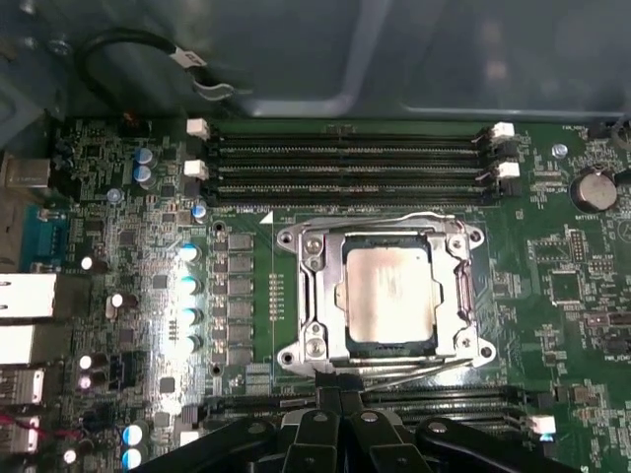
How far away from the viewer does the spot at (145, 439) sit? Answer: roughly 167 mm
How far from the camera would you say the spot at (396, 316) is? Answer: roughly 180 mm
Which lies at the greater depth: the spot at (496, 338) or the spot at (113, 18)? Answer: the spot at (496, 338)
